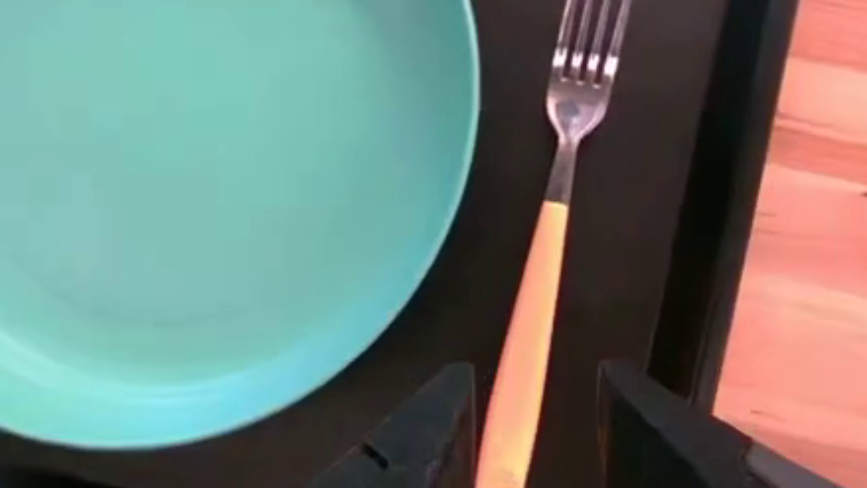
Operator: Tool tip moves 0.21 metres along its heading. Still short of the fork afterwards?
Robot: No.
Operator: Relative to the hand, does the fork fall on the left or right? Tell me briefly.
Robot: Confirmed: right.
